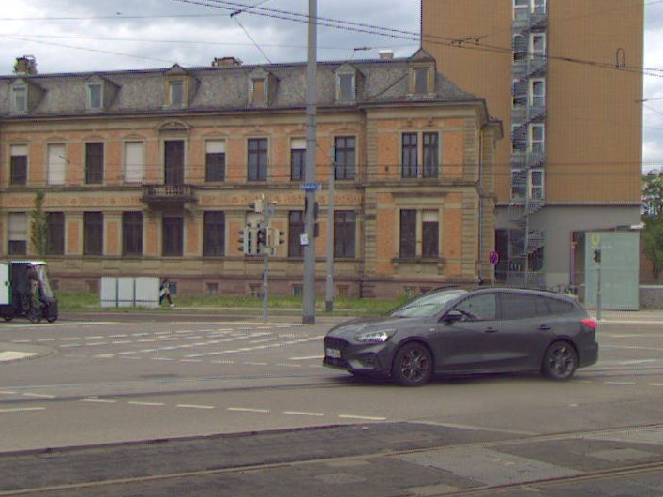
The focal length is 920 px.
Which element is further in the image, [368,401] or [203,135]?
[203,135]

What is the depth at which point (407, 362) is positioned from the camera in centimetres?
1384

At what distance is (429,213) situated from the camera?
5155 cm

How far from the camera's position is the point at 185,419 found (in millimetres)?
9295

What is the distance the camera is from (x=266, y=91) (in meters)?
54.5

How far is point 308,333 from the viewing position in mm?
23055

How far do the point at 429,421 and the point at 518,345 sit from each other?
18.3 ft

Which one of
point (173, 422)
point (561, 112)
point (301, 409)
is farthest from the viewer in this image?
point (561, 112)

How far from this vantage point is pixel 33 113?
56.6 m

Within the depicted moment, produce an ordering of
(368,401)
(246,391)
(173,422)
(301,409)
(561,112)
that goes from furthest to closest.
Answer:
(561,112)
(246,391)
(368,401)
(301,409)
(173,422)

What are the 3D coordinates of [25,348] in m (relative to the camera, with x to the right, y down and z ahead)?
(-6.25, 1.95, 18.51)

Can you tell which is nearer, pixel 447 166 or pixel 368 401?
pixel 368 401

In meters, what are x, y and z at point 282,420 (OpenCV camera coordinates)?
(-0.48, 1.62, 9.04)

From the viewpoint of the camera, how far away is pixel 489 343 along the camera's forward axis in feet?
47.2

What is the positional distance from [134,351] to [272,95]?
125ft

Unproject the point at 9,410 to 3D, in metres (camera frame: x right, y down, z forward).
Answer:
(-3.49, 1.68, 9.78)

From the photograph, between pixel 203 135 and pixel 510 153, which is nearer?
pixel 203 135

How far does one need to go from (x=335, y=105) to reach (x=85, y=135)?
15734 millimetres

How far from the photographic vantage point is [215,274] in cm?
5423

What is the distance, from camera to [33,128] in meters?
56.8

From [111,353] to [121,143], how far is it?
132 feet

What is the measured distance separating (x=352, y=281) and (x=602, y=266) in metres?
13.9

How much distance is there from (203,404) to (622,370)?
7957 mm
